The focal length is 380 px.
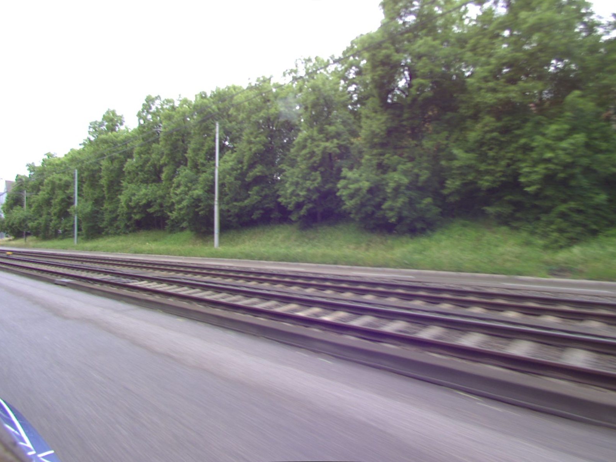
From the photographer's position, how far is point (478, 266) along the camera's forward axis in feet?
56.8

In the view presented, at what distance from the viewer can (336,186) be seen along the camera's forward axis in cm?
2755

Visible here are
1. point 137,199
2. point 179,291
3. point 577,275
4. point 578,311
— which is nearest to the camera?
point 578,311

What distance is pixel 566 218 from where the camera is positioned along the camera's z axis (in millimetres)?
17739

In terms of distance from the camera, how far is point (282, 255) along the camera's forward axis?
25763 mm

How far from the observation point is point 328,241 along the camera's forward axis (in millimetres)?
26557

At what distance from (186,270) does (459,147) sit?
16.4m

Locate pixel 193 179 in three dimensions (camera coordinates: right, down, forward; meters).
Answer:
(-11.20, -4.89, 37.93)

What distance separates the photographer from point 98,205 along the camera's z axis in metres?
57.1

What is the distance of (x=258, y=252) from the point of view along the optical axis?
27.9 m

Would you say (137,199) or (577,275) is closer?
(577,275)

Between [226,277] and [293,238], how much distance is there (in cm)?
1561

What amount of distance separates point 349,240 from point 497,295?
16.8m

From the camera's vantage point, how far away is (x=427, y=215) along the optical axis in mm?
22081

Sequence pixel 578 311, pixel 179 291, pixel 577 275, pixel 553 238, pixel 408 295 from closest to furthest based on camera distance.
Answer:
pixel 578 311 → pixel 408 295 → pixel 179 291 → pixel 577 275 → pixel 553 238

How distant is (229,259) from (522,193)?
20105 mm

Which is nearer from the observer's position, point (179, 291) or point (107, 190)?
point (179, 291)

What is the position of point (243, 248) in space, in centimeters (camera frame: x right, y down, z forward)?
(-502, 138, 3031)

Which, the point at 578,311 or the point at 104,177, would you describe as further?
the point at 104,177

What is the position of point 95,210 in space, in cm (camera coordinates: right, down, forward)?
(-3006, -284, 5533)

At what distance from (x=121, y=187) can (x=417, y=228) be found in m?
43.0

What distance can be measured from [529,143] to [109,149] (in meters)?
50.5

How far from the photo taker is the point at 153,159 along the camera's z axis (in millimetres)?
45783
